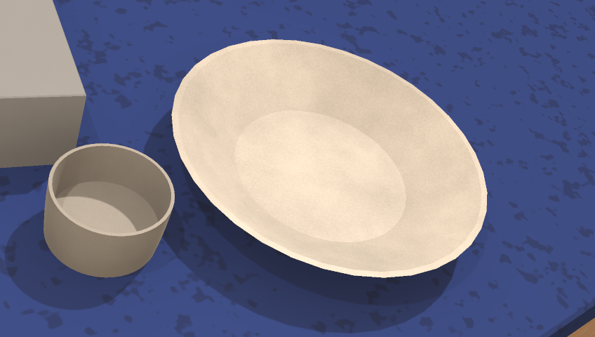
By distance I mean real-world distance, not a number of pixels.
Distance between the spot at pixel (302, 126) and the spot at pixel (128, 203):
110 mm
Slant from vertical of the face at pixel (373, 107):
57°
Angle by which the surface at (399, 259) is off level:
33°
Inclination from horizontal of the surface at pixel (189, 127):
33°
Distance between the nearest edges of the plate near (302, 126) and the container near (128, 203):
12 mm
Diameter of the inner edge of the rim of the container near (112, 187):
46 mm
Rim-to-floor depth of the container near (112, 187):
20 mm
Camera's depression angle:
41°
